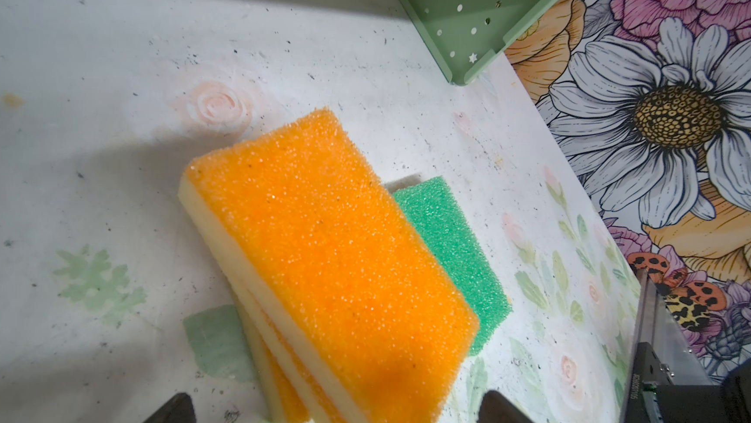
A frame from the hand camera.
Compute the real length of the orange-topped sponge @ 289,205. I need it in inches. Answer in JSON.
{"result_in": 4.5}
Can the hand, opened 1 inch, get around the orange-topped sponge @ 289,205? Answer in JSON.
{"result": false}
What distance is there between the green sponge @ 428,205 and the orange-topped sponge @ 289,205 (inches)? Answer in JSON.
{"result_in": 5.8}
